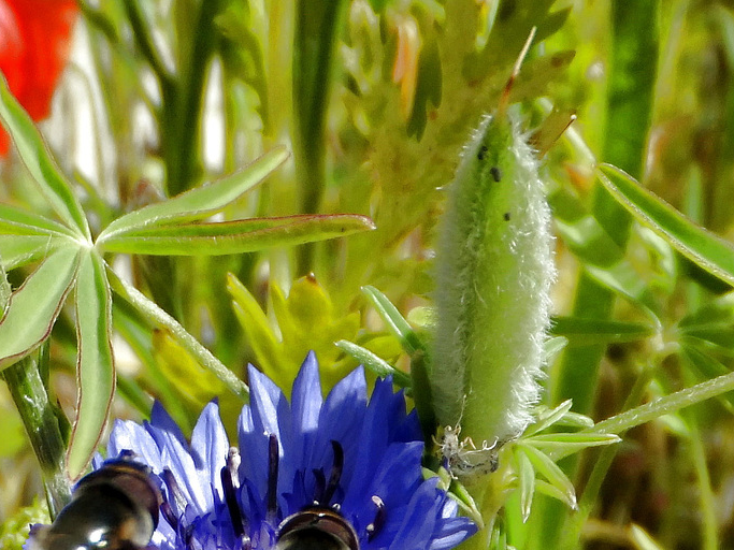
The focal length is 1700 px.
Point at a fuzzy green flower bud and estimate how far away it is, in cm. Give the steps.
Location: (493, 287)
Edge pixels: (480, 443), (504, 99)
Apparent size = sqrt((504 - 480)^2 + (443 - 99)^2) = 345 px
Physical size ≈ 3.0 cm
Depth = focal length * physical size / apparent size = 1700 * 3.0 / 345 = 14.8 cm
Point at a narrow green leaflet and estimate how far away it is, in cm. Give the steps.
Location: (232, 233)
Edge pixels: (98, 242), (372, 225)
Apparent size = sqrt((372 - 98)^2 + (242 - 225)^2) = 275 px
Physical size ≈ 2.6 cm
Depth = focal length * physical size / apparent size = 1700 * 2.6 / 275 = 16.1 cm
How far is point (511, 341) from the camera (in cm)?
15.1
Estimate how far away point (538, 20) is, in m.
0.18
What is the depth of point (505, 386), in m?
0.15
